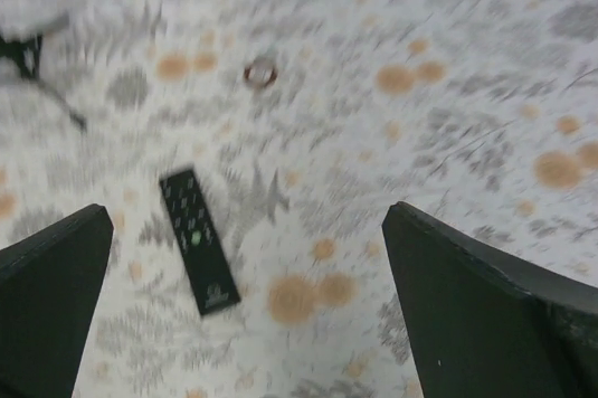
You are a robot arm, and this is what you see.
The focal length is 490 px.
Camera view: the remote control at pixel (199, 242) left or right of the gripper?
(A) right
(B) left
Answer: (B) left
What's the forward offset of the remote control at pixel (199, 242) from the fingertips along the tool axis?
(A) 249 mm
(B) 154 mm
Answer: (B) 154 mm
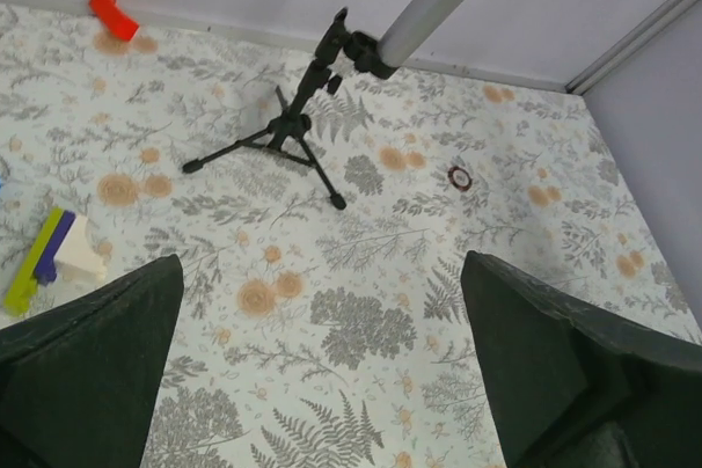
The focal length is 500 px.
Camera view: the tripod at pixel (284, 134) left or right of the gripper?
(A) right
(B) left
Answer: (B) left
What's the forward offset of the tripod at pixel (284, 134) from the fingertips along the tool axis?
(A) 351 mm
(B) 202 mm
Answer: (A) 351 mm
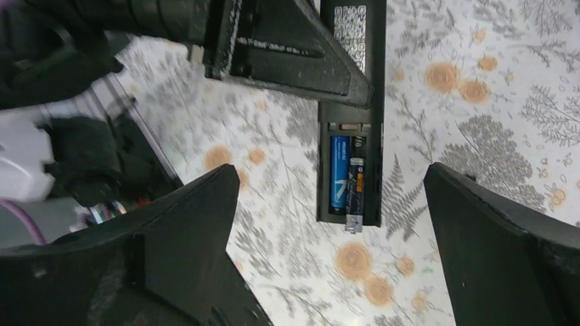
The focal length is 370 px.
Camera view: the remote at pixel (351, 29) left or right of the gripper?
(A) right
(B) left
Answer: (A) right
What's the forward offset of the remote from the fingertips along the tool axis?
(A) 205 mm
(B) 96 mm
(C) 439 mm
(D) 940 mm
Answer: (B) 96 mm
